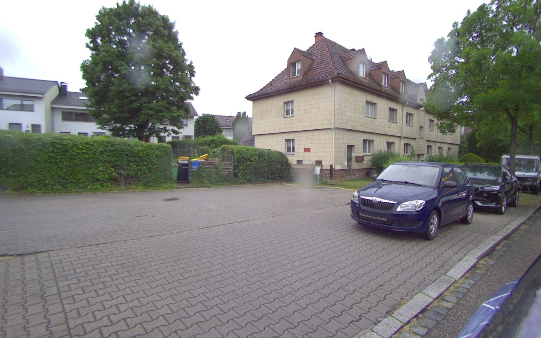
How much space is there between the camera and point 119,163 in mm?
11559

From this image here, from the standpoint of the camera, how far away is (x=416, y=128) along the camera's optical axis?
25.9m

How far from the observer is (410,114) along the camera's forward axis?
2540cm

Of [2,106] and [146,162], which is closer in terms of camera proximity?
[146,162]

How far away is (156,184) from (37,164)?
416 centimetres

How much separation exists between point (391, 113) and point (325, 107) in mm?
7979

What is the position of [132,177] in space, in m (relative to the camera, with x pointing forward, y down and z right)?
(11.97, 0.50, -5.77)

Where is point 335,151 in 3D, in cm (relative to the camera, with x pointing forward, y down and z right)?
(1752, -86, 432)

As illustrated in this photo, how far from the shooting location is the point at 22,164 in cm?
946

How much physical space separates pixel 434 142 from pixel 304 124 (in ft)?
61.3

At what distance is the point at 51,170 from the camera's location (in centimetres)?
1002

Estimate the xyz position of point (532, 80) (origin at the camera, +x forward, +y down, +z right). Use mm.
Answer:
(10397, -3032, 9880)

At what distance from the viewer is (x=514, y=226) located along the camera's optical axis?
677 centimetres

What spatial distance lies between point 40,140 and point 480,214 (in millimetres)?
14470

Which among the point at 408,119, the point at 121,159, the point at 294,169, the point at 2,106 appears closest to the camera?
the point at 121,159

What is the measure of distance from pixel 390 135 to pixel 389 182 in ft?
59.8

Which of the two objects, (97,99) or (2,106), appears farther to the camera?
(2,106)

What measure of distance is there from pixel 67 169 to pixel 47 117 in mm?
31458

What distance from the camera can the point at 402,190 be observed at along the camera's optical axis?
5445 millimetres

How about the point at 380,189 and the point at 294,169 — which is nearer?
the point at 380,189

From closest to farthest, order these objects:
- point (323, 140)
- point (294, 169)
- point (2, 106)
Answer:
point (323, 140) → point (294, 169) → point (2, 106)

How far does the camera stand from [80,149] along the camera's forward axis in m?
10.6

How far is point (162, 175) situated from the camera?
12651 millimetres
